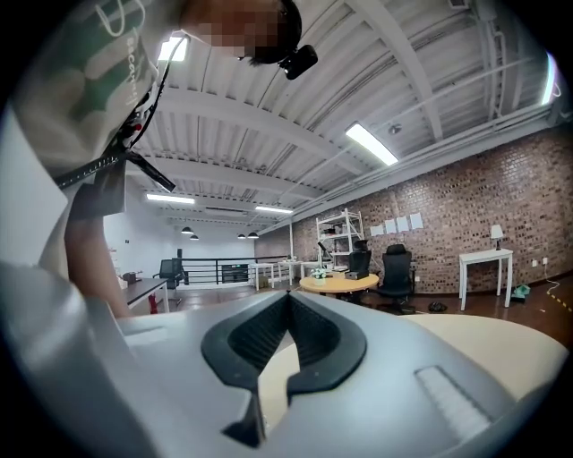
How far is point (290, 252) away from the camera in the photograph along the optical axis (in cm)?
511.8

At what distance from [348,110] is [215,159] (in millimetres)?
2516

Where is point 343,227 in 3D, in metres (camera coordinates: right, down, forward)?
(1.283, 0.060, 3.153)

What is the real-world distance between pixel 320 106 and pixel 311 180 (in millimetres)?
2096

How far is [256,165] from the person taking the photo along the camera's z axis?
2.78 metres

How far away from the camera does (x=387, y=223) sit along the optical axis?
257.0 centimetres

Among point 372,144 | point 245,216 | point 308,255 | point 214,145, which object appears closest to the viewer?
point 372,144

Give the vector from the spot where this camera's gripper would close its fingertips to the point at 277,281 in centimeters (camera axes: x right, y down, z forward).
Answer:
(-44.5, 199.9, 460.1)

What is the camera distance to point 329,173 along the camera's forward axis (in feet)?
10.33

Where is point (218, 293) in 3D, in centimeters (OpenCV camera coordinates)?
(-203.9, 193.9, 330.9)

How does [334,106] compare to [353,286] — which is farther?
[334,106]

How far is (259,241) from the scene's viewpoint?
19.729 ft

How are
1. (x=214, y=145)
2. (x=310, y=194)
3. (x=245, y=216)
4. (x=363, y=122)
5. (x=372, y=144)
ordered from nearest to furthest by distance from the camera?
(x=372, y=144) → (x=363, y=122) → (x=214, y=145) → (x=310, y=194) → (x=245, y=216)

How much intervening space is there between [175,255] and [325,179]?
244.06 inches

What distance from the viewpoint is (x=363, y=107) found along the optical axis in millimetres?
1390

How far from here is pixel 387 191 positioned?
258.8cm

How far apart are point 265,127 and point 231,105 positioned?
511 millimetres

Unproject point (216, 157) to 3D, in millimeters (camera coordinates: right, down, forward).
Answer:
(-1470, -1337, 2325)

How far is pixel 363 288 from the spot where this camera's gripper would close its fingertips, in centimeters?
137.8

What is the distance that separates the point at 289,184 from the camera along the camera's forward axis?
3.49 metres

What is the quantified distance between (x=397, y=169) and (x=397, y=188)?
431mm

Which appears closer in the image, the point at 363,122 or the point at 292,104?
the point at 292,104

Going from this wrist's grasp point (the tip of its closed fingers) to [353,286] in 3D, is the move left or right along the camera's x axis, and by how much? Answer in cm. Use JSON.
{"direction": "right", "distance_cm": 62.6}

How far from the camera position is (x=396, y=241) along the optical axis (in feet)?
7.80

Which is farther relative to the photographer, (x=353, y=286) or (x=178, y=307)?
(x=178, y=307)

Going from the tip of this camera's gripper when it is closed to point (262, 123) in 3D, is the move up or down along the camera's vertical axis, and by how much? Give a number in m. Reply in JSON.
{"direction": "up", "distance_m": 1.305}

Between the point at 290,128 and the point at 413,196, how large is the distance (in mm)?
2591
